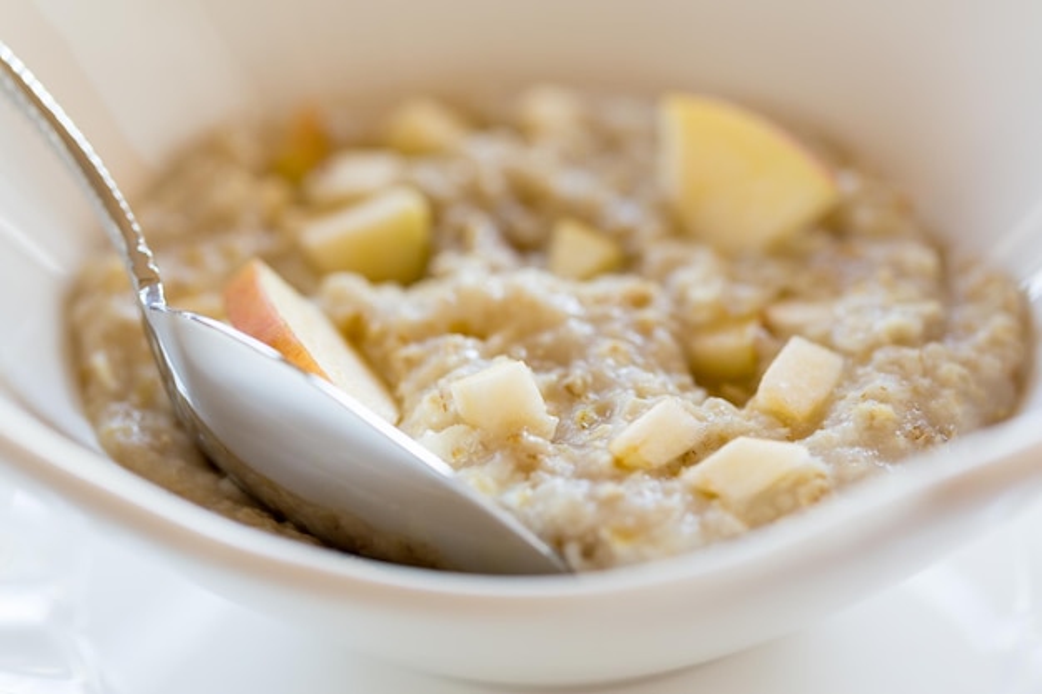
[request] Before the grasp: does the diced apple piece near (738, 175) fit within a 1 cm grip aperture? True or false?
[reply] False
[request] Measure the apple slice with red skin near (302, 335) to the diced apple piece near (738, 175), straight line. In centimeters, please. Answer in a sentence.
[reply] My estimate is 7 cm.
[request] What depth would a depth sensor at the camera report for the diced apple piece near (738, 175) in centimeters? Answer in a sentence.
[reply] It's about 26 cm away.
